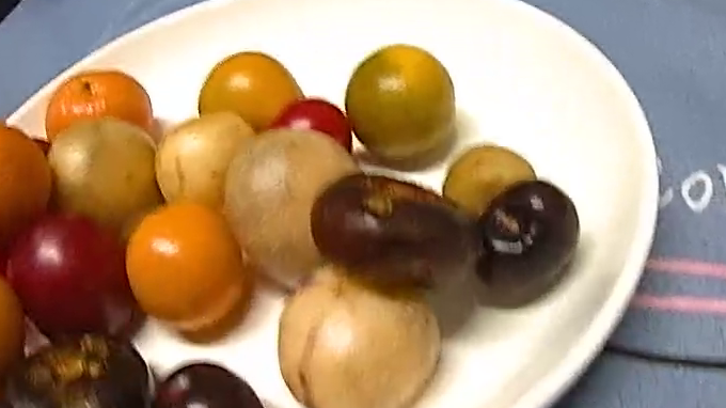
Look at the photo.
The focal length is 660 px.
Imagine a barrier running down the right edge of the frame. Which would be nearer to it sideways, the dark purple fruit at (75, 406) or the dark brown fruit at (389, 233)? The dark brown fruit.
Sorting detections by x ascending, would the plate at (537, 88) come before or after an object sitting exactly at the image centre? After.
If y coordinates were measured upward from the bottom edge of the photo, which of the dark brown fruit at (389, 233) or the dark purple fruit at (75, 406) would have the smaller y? The dark purple fruit.
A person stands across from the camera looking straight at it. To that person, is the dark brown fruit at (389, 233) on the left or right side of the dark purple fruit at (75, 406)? Left.
